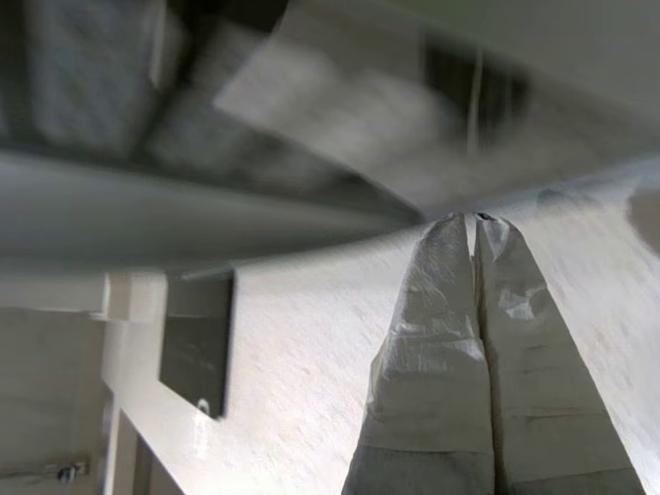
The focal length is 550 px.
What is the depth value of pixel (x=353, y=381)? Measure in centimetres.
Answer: 27.4 centimetres
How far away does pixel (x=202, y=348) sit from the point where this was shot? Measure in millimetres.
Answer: 525 millimetres
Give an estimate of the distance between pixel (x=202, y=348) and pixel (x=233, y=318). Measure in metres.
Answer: 0.090 metres
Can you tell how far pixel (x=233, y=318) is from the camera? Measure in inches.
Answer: 17.8 inches
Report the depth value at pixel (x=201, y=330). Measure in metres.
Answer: 0.535 metres
